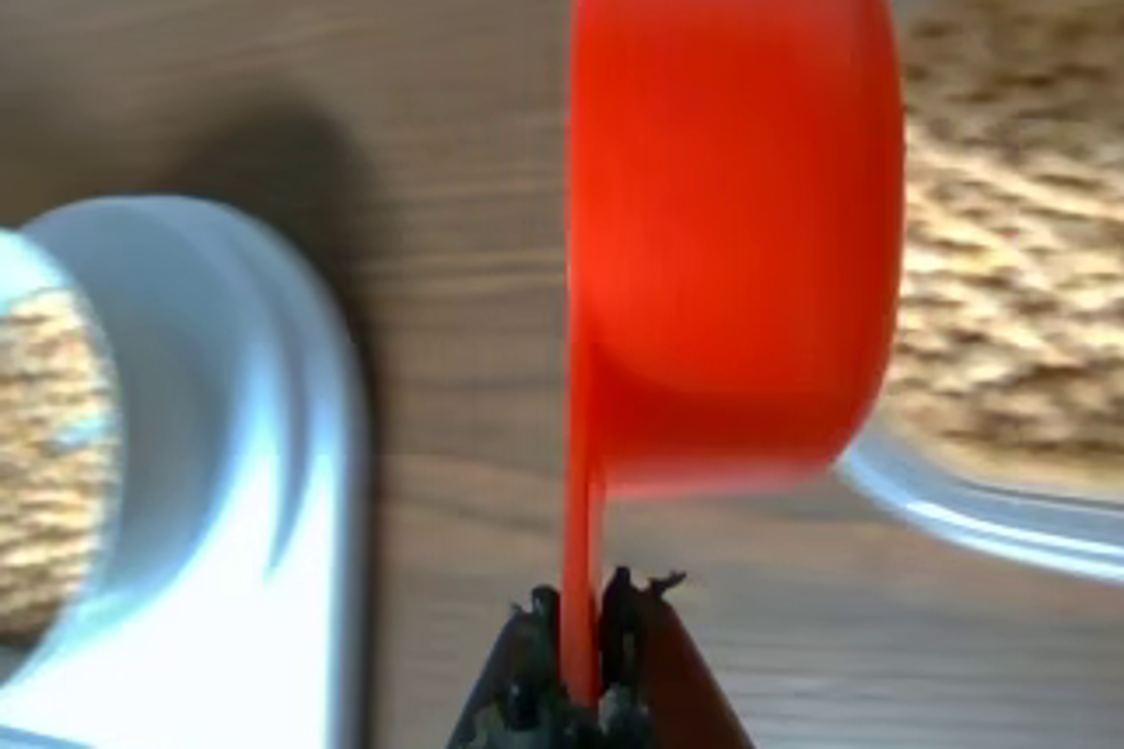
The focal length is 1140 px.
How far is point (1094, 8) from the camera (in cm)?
20.1
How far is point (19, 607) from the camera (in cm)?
30.4
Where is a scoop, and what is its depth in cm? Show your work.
Pixel: (737, 120)
Edge pixels: (569, 295), (895, 299)
Size in pixels = √((895 − 569)² + (299 − 295)²) = 326 px
Actual size ≈ 2.8 cm
Depth = focal length × actual size / size in pixels = 1140 × 2.8 / 326 = 9.8 cm
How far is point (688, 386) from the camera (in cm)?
9.5
